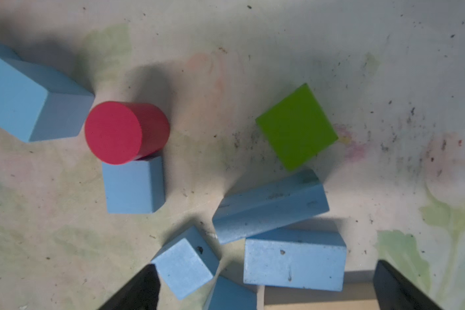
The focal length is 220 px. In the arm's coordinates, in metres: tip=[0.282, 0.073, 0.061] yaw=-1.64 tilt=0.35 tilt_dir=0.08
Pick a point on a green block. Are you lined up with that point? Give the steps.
Green block: pixel (296, 126)
Where the gripper would land: (265, 239)
Gap right in the picture ≈ 0.015 m
Gap up in the picture ≈ 0.057 m
Picture right, in the arm's axes = (cos(yaw), sin(yaw)) = (cos(-1.64), sin(-1.64)) = (-0.069, -0.998)
Picture up, in the arm's axes = (-sin(yaw), cos(yaw)) = (0.998, -0.069)
Move = gap right × picture right + gap up × picture up = 0.015 × (-0.069, -0.998) + 0.057 × (0.998, -0.069) = (0.056, -0.019) m
New position = tip + move = (0.282, 0.073) + (0.056, -0.019) = (0.338, 0.054) m
Length of the move = √(0.056² + (-0.019)²) = 0.059 m
Lined up (within 0.02 m)? 0.059 ≥ 0.02, so no
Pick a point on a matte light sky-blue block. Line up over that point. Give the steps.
Matte light sky-blue block: pixel (289, 258)
Where the gripper would land: (265, 239)
Gap right in the picture ≈ 0.014 m
Gap up in the picture ≈ -0.017 m
Picture right, in the arm's axes = (cos(yaw), sin(yaw)) = (cos(-1.64), sin(-1.64)) = (-0.069, -0.998)
Picture up, in the arm's axes = (-sin(yaw), cos(yaw)) = (0.998, -0.069)
Move = gap right × picture right + gap up × picture up = 0.014 × (-0.069, -0.998) + (-0.017) × (0.998, -0.069) = (-0.018, -0.013) m
New position = tip + move = (0.282, 0.073) + (-0.018, -0.013) = (0.264, 0.060) m
Length of the move = √((-0.018)² + (-0.013)²) = 0.022 m
Lined up before the move (within 0.02 m)? 0.022 ≥ 0.02, so no
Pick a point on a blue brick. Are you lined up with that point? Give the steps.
Blue brick: pixel (186, 261)
Where the gripper would land: (265, 239)
Gap right in the picture ≈ -0.049 m
Gap up in the picture ≈ -0.020 m
Picture right, in the arm's axes = (cos(yaw), sin(yaw)) = (cos(-1.64), sin(-1.64)) = (-0.069, -0.998)
Picture up, in the arm's axes = (-sin(yaw), cos(yaw)) = (0.998, -0.069)
Move = gap right × picture right + gap up × picture up = -0.049 × (-0.069, -0.998) + (-0.020) × (0.998, -0.069) = (-0.017, 0.050) m
New position = tip + move = (0.282, 0.073) + (-0.017, 0.050) = (0.265, 0.123) m
Length of the move = √((-0.017)² + 0.050²) = 0.053 m
Lined up (within 0.02 m)? 0.053 ≥ 0.02, so no
